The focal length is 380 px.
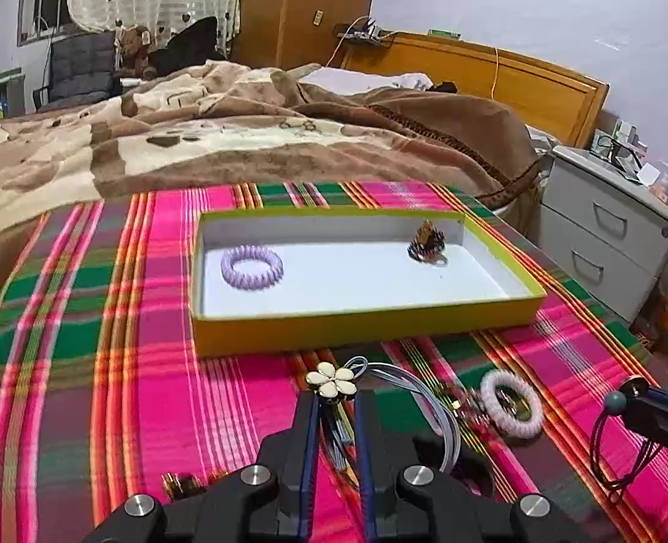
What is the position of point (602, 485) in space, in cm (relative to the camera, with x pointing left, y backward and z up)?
(-17.4, -16.9, -13.4)

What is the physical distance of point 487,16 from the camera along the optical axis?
4.213 ft

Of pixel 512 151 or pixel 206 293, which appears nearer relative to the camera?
pixel 206 293

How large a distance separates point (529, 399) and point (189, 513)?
235 millimetres

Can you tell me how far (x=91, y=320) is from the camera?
0.238m

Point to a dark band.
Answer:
(428, 245)

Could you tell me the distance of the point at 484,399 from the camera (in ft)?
0.685

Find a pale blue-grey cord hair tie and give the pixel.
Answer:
(427,396)

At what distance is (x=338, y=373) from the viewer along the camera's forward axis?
0.124 metres

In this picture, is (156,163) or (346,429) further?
(156,163)

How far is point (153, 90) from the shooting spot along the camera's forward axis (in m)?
1.185

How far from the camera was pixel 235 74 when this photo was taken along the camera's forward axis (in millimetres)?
1288

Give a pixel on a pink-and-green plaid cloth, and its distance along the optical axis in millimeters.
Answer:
(97, 365), 207 millimeters

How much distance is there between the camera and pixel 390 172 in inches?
29.07

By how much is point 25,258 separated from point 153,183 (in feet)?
1.072

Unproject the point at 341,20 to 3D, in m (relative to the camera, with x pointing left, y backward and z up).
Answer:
(-0.039, -1.834, 1.454)

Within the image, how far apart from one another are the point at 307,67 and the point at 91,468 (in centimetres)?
207.4

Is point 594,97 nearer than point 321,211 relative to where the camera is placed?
No

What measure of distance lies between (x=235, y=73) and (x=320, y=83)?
44.7cm

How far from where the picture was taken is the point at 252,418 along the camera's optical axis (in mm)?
197
